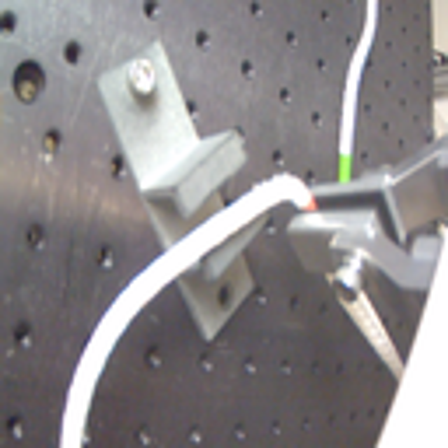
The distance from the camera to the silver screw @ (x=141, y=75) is 5in.
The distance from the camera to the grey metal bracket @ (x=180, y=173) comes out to 5in.
